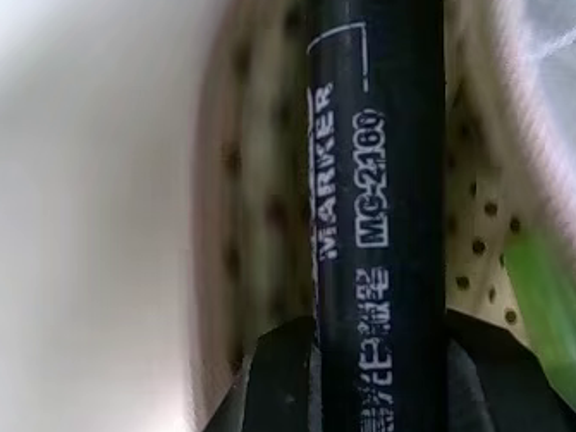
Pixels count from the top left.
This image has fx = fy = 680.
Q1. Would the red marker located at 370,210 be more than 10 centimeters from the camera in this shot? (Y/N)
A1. N.

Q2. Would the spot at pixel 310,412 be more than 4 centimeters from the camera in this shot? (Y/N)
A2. Y.

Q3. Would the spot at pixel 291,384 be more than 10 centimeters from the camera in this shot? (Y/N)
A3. N.

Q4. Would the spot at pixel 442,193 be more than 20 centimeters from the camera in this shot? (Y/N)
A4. N.

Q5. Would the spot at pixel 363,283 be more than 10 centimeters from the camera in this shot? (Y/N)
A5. N.

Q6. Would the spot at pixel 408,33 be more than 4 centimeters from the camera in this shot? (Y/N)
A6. Y.

